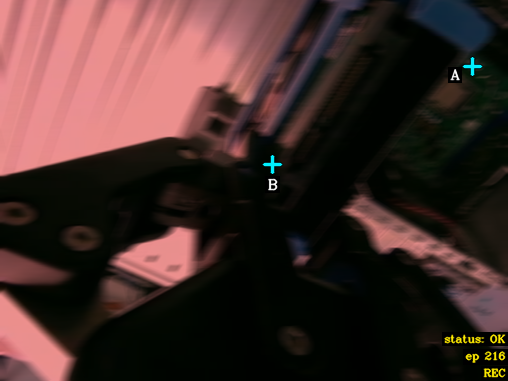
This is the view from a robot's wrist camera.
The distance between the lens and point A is 16.0 inches.
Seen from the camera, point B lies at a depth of 5.4 inches.
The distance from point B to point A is 15.2 inches.
